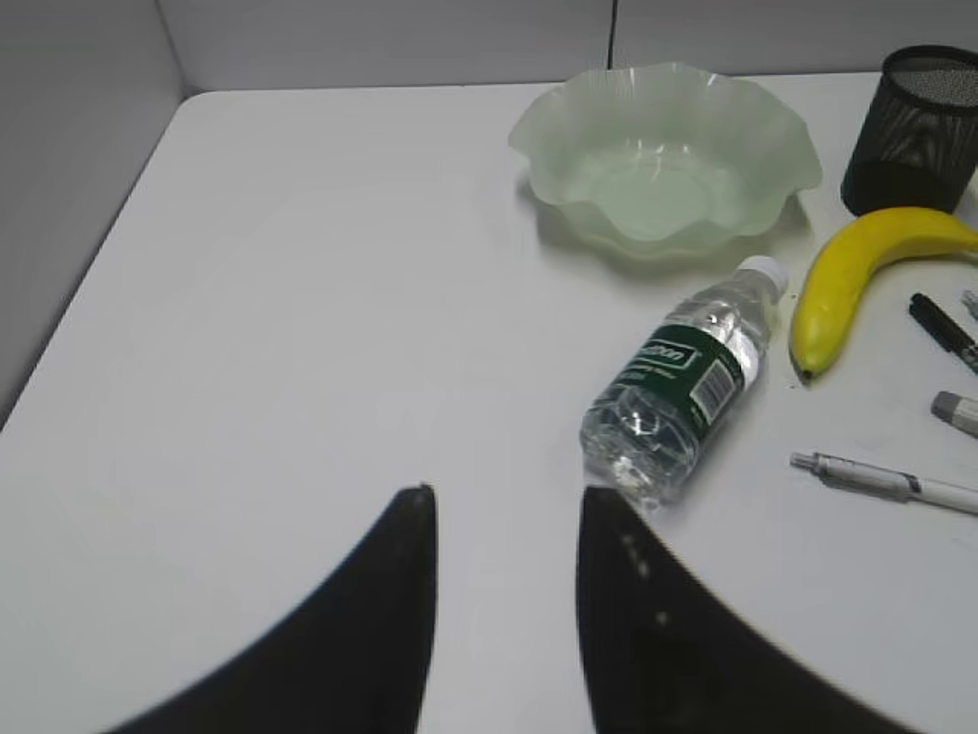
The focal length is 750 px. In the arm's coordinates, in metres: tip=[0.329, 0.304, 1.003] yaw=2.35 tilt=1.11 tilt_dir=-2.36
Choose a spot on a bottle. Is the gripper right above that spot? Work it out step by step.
Bottle: at (647, 427)
Going straight down, the gripper lands: below the image
Gap right in the image ≈ 0.075 m
Gap up in the image ≈ 0.163 m
Image right, in the arm's axes = (cos(yaw), sin(yaw)) = (cos(2.35), sin(2.35)) = (-0.703, 0.711)
Image up, in the arm's axes = (-sin(yaw), cos(yaw)) = (-0.711, -0.703)
Move = gap right · image right + gap up · image up = 0.075 · (-0.703, 0.711) + 0.163 · (-0.711, -0.703) = (-0.169, -0.061) m
Goal = tip + move = (0.329, 0.304) + (-0.169, -0.061) = (0.160, 0.243) m
Length of the move = √((-0.169)² + (-0.061)²) = 0.180 m
Lined up (within 0.02 m)? 0.180 ≥ 0.02, so no
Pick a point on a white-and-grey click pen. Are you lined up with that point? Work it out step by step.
White-and-grey click pen: at (836, 473)
Going straight down, the gripper lands: below the image
Gap right in the image ≈ 0.181 m
Gap up in the image ≈ 0.165 m
Image right, in the arm's axes = (cos(yaw), sin(yaw)) = (cos(2.35), sin(2.35)) = (-0.703, 0.711)
Image up, in the arm's axes = (-sin(yaw), cos(yaw)) = (-0.711, -0.703)
Move = gap right · image right + gap up · image up = 0.181 · (-0.703, 0.711) + 0.165 · (-0.711, -0.703) = (-0.245, 0.013) m
Goal = tip + move = (0.329, 0.304) + (-0.245, 0.013) = (0.084, 0.317) m
Length of the move = √((-0.245)² + 0.013²) = 0.245 m
Lined up (within 0.02 m)? 0.245 ≥ 0.02, so no
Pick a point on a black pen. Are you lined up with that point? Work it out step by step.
Black pen: at (939, 324)
Going straight down, the gripper lands: below the image
Gap right in the image ≈ 0.273 m
Gap up in the image ≈ 0.268 m
Image right, in the arm's axes = (cos(yaw), sin(yaw)) = (cos(2.35), sin(2.35)) = (-0.703, 0.711)
Image up, in the arm's axes = (-sin(yaw), cos(yaw)) = (-0.711, -0.703)
Move = gap right · image right + gap up · image up = 0.273 · (-0.703, 0.711) + 0.268 · (-0.711, -0.703) = (-0.382, 0.006) m
Goal = tip + move = (0.329, 0.304) + (-0.382, 0.006) = (-0.053, 0.310) m
Length of the move = √((-0.382)² + 0.006²) = 0.382 m
Lined up (within 0.02 m)? 0.382 ≥ 0.02, so no
